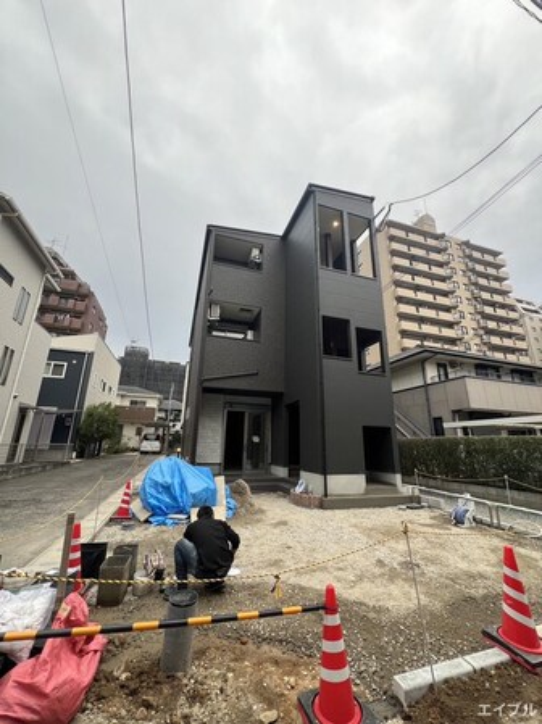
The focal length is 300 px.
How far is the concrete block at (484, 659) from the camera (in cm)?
242.0
